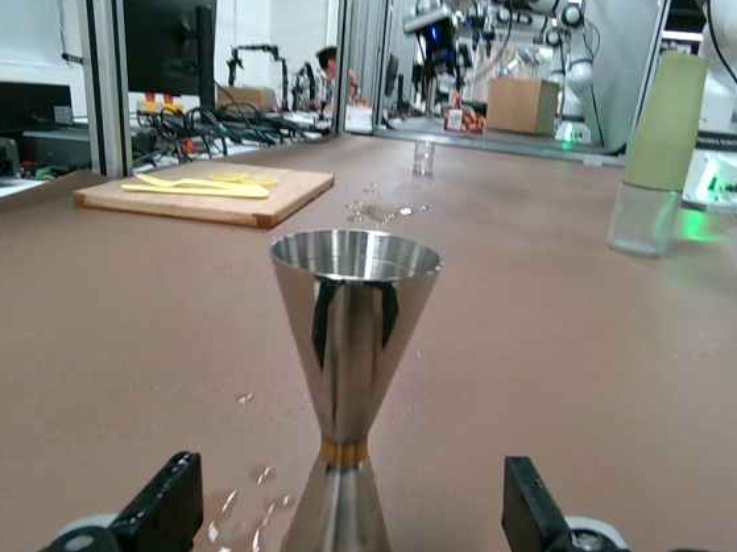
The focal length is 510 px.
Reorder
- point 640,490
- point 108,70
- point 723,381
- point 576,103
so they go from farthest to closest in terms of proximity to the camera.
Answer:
point 576,103, point 108,70, point 723,381, point 640,490

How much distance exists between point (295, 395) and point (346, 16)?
170.6 cm

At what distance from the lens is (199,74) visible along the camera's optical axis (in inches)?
54.70

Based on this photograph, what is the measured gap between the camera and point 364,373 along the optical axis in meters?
0.139

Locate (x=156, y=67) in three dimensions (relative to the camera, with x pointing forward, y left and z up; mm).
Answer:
(1267, 523, 514)

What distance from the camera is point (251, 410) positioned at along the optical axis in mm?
261

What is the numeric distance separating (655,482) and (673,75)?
0.496m

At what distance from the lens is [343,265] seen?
0.163 metres

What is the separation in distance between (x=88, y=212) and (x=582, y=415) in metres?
0.548

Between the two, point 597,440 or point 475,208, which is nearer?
point 597,440

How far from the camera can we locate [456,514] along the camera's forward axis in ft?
0.673

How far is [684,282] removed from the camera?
52.4cm

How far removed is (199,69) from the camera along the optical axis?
54.55 inches

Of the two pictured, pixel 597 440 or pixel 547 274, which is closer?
pixel 597 440

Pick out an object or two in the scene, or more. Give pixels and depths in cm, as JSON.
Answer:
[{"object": "jigger", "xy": [353, 293], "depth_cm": 12.6}]

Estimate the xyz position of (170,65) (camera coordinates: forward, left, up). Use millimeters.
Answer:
(1322, 509, 544)

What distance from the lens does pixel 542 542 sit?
0.366 ft

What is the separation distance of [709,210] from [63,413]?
1.135 metres
